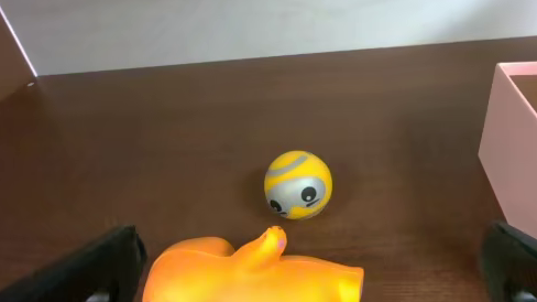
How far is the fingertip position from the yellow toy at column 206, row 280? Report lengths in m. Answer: Around 0.148 metres to the yellow toy at column 206, row 280.
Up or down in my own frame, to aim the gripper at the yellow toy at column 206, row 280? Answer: Go down.
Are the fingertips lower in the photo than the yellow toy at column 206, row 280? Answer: No.
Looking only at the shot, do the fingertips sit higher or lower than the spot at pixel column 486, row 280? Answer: The fingertips are higher in the shot.
